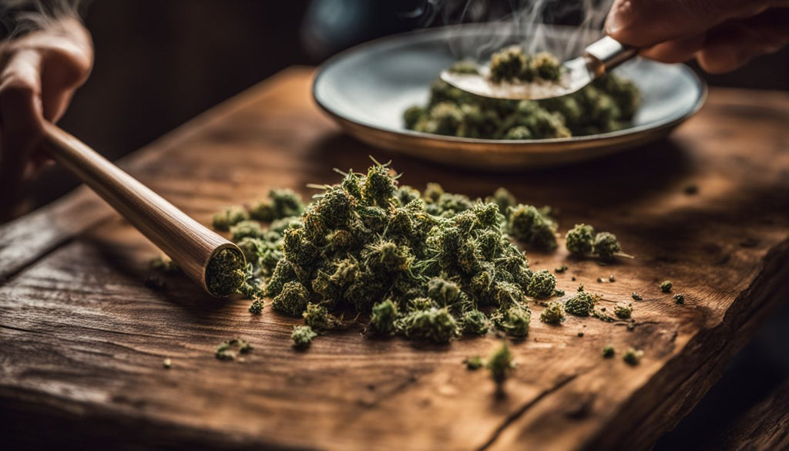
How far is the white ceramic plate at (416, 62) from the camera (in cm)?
57.1
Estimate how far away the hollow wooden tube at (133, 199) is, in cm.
43.1
